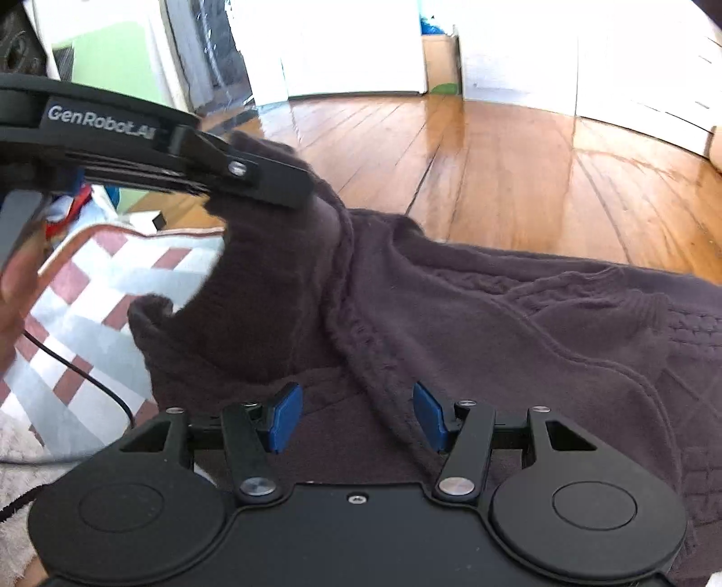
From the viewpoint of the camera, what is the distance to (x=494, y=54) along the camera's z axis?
33.91 inches

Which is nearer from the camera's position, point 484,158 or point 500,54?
point 484,158

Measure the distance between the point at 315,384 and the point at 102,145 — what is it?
21.2 centimetres

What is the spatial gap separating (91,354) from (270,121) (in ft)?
3.58

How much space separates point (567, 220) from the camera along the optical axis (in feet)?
1.34

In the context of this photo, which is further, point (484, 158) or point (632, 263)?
point (484, 158)

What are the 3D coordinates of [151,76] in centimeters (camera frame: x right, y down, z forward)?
(-62.6, -73.0, 70.2)

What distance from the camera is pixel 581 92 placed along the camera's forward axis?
80.8 cm

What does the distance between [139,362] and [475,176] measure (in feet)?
1.91

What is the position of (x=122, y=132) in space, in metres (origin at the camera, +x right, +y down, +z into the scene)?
(-0.104, -0.081, 0.108)

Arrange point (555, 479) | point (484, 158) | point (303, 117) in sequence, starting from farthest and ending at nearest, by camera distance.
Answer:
point (303, 117) → point (484, 158) → point (555, 479)

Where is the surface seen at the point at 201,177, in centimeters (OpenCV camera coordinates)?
(-7.7, -6.8, 14.8)

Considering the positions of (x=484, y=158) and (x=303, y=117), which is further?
(x=303, y=117)

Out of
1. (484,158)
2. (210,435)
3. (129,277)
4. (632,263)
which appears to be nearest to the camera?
(210,435)

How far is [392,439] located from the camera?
0.689 feet

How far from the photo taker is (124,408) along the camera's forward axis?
0.926 feet

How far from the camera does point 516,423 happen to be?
0.09 meters

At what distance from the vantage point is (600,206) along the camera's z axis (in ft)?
1.41

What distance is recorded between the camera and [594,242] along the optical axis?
0.37 meters

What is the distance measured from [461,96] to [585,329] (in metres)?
1.22

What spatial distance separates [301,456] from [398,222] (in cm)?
26.6

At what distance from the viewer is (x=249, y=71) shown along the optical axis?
1.39 m

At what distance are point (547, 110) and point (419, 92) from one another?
51.1 cm
